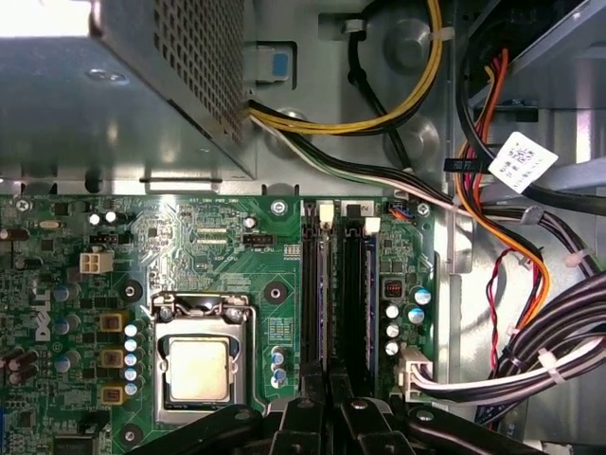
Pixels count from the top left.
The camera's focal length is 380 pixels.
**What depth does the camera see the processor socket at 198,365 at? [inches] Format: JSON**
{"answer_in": 7.3}

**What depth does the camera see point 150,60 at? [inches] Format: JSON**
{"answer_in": 2.6}

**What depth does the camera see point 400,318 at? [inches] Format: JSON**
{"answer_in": 7.2}

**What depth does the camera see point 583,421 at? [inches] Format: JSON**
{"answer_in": 8.0}

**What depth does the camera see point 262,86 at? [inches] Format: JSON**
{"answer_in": 7.9}

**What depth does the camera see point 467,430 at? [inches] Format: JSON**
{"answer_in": 3.7}

